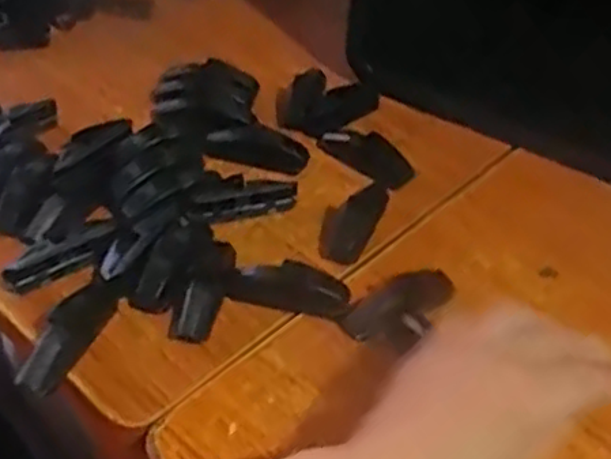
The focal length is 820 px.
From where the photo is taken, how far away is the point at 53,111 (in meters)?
0.600

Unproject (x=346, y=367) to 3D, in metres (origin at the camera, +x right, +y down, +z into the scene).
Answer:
(0.023, 0.078, 0.461)

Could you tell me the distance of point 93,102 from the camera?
0.622 metres

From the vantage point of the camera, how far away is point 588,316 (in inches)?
19.99

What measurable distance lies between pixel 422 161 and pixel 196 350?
0.765ft

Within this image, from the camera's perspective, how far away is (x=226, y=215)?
21.16 inches

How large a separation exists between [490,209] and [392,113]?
0.408 feet

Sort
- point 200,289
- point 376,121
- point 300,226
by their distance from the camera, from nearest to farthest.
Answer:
point 200,289 < point 300,226 < point 376,121

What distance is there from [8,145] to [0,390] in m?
0.345

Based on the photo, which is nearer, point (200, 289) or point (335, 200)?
point (200, 289)

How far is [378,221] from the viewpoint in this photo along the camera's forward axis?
54.8cm

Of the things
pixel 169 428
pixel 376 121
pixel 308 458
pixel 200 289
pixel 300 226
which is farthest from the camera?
pixel 376 121

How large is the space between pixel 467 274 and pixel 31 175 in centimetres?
28.5

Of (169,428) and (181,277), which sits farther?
(181,277)

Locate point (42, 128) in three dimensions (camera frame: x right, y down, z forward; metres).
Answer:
(-0.187, -0.072, 0.596)

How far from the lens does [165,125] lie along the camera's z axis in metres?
0.573

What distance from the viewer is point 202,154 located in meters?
0.573

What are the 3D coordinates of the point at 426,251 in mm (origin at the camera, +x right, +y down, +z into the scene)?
(79, 14, 530)

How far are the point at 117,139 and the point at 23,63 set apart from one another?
14.1cm

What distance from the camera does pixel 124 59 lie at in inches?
26.31

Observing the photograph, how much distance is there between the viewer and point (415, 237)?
54.2 cm

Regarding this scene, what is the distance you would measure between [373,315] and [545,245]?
14.9 centimetres

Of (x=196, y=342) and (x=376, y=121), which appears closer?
(x=196, y=342)
